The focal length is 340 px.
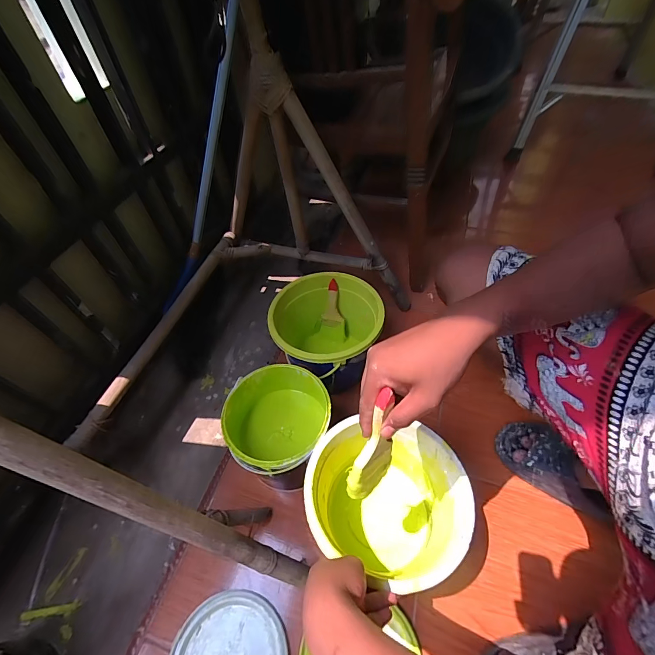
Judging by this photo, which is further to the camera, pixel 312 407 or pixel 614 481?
pixel 312 407

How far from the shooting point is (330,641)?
27.1cm

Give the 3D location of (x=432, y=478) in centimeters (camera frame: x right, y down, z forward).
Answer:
(17.6, 25.2, 56.5)

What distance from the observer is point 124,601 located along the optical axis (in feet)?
2.06

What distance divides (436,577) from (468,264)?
466 mm

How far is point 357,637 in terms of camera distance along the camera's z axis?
262 millimetres

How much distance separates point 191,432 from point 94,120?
0.70 metres

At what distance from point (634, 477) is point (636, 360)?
0.434ft

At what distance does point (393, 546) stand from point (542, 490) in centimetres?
30.2

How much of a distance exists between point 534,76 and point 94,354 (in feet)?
8.07

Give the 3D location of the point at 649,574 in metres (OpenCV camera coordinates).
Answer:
(0.327, 0.251, 0.344)

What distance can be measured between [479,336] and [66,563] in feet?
2.85

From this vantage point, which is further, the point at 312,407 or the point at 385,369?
the point at 312,407

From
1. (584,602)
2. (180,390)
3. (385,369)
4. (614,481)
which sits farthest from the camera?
(180,390)

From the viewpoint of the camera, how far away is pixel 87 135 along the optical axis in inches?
27.56

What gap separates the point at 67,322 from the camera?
2.238 feet

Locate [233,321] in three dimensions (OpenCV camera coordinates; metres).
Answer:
(-0.282, -0.018, 1.014)

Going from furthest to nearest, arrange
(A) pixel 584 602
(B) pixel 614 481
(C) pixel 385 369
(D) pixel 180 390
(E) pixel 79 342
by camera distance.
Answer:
(D) pixel 180 390
(E) pixel 79 342
(A) pixel 584 602
(B) pixel 614 481
(C) pixel 385 369

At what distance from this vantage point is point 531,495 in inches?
25.11

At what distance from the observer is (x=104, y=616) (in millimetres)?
611

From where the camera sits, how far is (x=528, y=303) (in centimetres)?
31.7

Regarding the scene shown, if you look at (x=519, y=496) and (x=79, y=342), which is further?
(x=79, y=342)

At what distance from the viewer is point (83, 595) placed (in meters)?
0.63
